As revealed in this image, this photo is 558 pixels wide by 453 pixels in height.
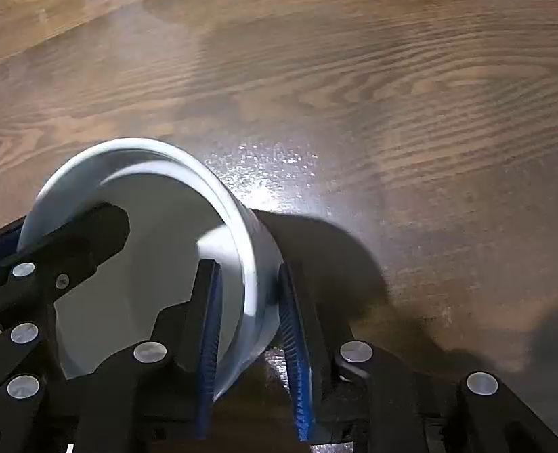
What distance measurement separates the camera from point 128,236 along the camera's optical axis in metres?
0.147

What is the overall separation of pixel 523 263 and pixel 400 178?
5.8 centimetres

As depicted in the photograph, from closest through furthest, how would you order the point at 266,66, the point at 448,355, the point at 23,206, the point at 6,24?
the point at 448,355 < the point at 266,66 < the point at 23,206 < the point at 6,24

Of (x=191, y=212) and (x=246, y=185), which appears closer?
(x=191, y=212)

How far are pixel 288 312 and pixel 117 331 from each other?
3.05 inches

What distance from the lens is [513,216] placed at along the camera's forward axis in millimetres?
138

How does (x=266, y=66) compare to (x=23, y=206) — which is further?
(x=23, y=206)

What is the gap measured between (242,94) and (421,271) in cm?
11.0

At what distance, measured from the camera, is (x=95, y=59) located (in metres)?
0.226

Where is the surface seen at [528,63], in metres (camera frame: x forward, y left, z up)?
(0.144, -0.107, 0.063)

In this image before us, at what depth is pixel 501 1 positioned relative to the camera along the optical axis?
0.497 feet

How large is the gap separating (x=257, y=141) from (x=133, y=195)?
0.064 metres

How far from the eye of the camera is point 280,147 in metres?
0.173

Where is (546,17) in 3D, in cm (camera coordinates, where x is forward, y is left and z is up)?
(14.3, -12.4, 8.7)

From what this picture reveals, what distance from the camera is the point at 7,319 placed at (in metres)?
0.086

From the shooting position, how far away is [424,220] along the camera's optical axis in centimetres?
14.9

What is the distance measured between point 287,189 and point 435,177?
0.059 meters

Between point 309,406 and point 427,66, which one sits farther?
point 427,66

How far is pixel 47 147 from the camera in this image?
0.730ft

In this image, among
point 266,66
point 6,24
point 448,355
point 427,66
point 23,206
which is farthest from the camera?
point 6,24

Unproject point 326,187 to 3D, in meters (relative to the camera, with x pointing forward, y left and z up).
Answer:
(0.163, -0.019, 0.015)

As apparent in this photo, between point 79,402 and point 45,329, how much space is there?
0.070 feet

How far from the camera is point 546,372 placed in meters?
0.123
